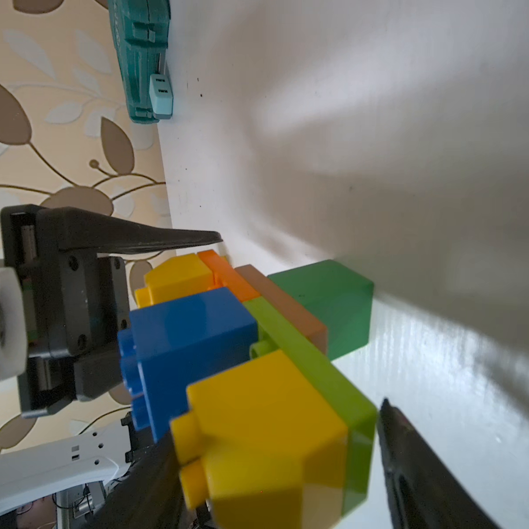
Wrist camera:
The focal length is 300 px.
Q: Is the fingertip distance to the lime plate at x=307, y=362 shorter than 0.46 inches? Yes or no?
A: no
